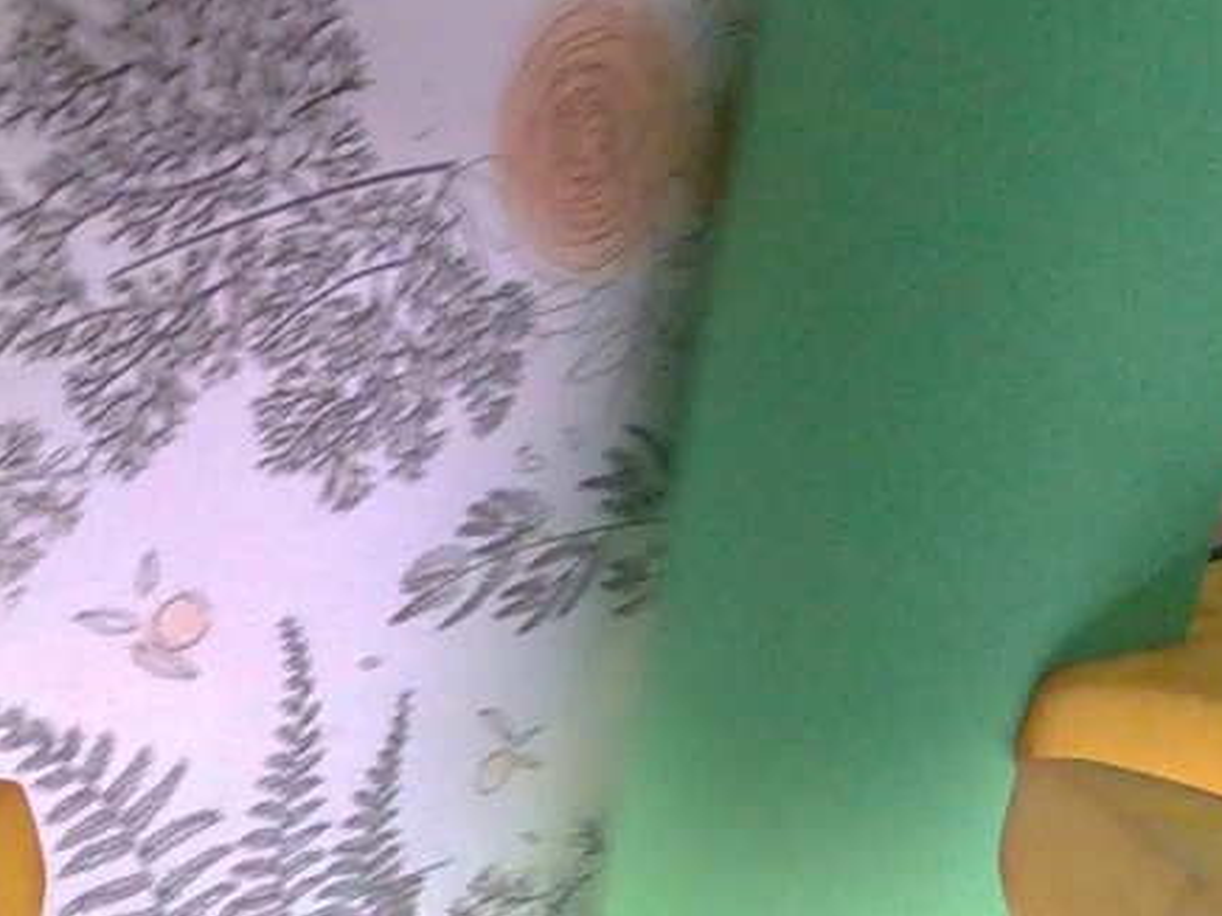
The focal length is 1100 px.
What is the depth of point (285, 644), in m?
0.145
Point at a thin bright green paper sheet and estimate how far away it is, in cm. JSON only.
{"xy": [1040, 80], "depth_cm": 12.6}
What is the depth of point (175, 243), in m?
0.120
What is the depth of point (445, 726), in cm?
17.2
